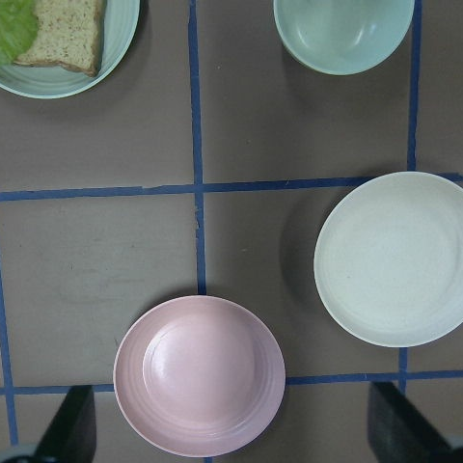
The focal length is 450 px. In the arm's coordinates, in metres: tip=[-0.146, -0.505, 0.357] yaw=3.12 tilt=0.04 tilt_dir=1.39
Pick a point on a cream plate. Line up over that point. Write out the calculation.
Cream plate: pixel (403, 258)
Where the gripper would land: (206, 235)
Error right in the image ≈ 0.229 m
Error up in the image ≈ -0.029 m
Image right, in the arm's axes = (cos(yaw), sin(yaw)) = (cos(3.12), sin(3.12)) = (-1.000, 0.022)
Image up, in the arm's axes = (-sin(yaw), cos(yaw)) = (-0.022, -1.000)
Move = error right * image right + error up * image up = 0.229 * (-1.000, 0.022) + (-0.029) * (-0.022, -1.000) = (-0.228, 0.034) m
New position = tip + move = (-0.146, -0.505) + (-0.228, 0.034) = (-0.374, -0.471) m
Length of the move = sqrt((-0.228)^2 + 0.034^2) = 0.231 m
Lined up before the move (within 0.02 m)? 0.231 >= 0.02, so no
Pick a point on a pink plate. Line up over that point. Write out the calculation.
Pink plate: pixel (200, 374)
Where the gripper would land: (206, 235)
Error right in the image ≈ -0.009 m
Error up in the image ≈ -0.173 m
Image right, in the arm's axes = (cos(yaw), sin(yaw)) = (cos(3.12), sin(3.12)) = (-1.000, 0.022)
Image up, in the arm's axes = (-sin(yaw), cos(yaw)) = (-0.022, -1.000)
Move = error right * image right + error up * image up = -0.009 * (-1.000, 0.022) + (-0.173) * (-0.022, -1.000) = (0.013, 0.173) m
New position = tip + move = (-0.146, -0.505) + (0.013, 0.173) = (-0.133, -0.332) m
Length of the move = sqrt(0.013^2 + 0.173^2) = 0.173 m
Lined up before the move (within 0.02 m)? 0.173 >= 0.02, so no
